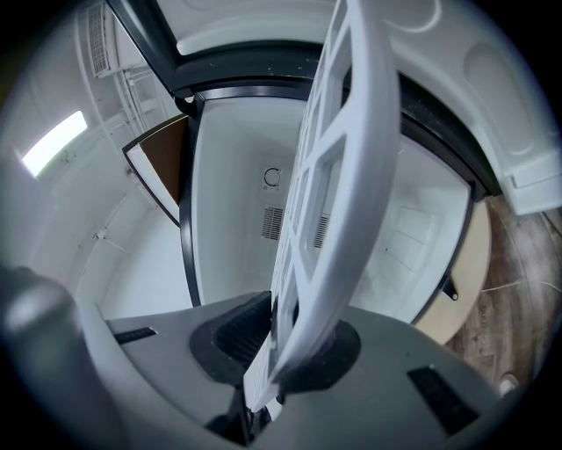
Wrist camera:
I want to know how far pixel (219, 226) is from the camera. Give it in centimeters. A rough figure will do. About 21 cm.
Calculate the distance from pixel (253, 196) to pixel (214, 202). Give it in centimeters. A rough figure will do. Roughly 16 cm.
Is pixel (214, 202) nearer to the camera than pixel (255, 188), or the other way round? Pixel (214, 202) is in front.
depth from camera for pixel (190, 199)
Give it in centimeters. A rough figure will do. It's about 14 cm away.
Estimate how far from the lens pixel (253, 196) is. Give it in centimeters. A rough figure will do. About 33 cm from the camera.
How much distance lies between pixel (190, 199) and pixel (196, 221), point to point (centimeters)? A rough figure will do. I'd say 3 cm.
